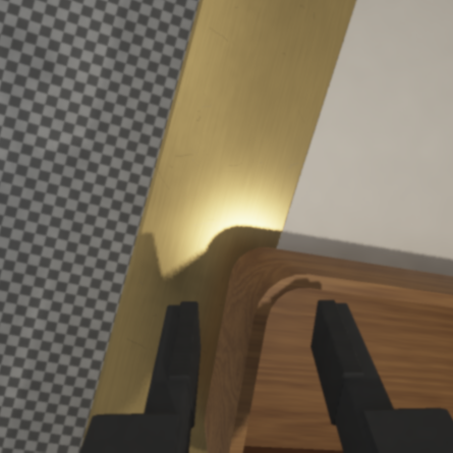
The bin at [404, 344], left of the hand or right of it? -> right
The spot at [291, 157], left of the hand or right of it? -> right
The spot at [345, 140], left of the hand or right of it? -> right
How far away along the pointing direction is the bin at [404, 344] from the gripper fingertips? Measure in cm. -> 5.4
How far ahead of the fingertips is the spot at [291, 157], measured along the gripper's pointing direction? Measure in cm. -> 9.5
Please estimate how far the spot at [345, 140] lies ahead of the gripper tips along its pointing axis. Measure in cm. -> 10.2
